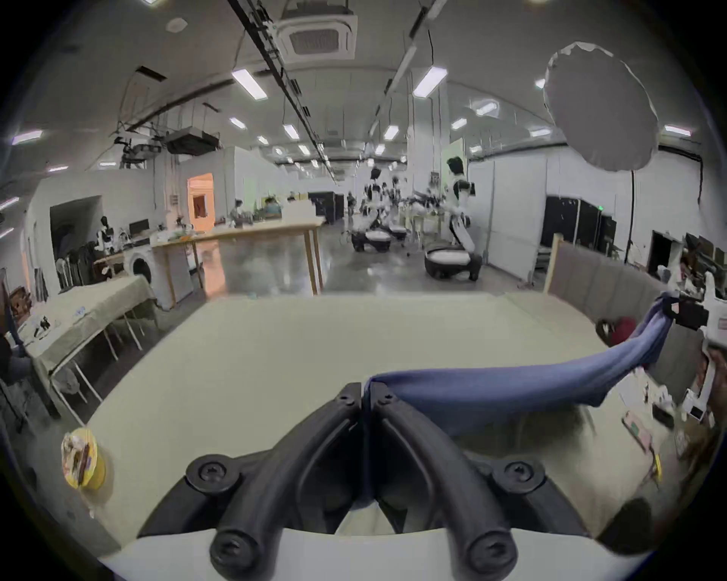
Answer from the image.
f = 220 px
**camera to the surface at (523, 137) distance pls**
Around 204.9 inches.

**How far is the surface at (188, 235) away from the surface at (394, 295)?**
Around 77.7 inches.

**Which of the surface at (534, 259) and the surface at (281, 338) is at the front, depth-wise?**
The surface at (281, 338).

**Of the surface at (188, 235) and the surface at (394, 295), which lies nearer to the camera?**
The surface at (394, 295).

**Range to the surface at (388, 327)?**
Around 30.4 inches.

**How far away does the surface at (221, 405) sit from the point where this was shot?**
Around 16.2 inches.

**Tell me the distance between the surface at (221, 405) and the surface at (523, 137).**
Around 395.2 inches.

